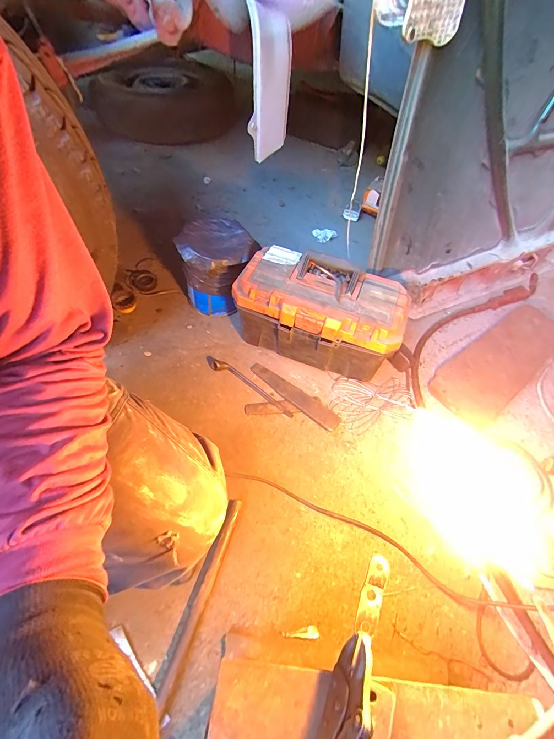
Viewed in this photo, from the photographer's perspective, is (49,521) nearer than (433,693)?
Yes

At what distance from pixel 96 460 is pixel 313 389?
1.961 ft

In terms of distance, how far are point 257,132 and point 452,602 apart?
1082 mm

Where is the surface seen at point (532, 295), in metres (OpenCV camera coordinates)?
(0.837, -0.241, 1.063)

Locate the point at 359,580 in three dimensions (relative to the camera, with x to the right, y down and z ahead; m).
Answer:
(0.148, 0.378, 0.581)

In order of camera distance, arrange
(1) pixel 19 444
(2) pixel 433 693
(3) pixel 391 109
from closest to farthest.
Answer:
1. (1) pixel 19 444
2. (2) pixel 433 693
3. (3) pixel 391 109

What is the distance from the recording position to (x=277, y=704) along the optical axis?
30.7 cm

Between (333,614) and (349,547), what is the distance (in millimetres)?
109

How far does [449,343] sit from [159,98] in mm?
1685

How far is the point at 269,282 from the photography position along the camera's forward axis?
725mm

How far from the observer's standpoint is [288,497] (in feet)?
2.159

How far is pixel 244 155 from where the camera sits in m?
1.475

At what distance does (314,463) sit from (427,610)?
31.4cm

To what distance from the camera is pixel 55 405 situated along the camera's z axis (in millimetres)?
261

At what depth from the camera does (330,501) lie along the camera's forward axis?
659 mm

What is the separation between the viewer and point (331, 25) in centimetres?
88.8

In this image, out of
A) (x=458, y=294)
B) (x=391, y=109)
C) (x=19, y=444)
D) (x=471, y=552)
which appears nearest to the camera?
(x=19, y=444)

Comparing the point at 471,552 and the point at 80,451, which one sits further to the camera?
the point at 471,552

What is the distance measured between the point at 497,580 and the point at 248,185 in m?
1.477

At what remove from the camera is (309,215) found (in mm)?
1293

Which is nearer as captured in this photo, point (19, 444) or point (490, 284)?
point (19, 444)

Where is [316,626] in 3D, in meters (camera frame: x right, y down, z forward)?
(0.067, 0.429, 0.541)

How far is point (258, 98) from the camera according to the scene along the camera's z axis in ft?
2.478
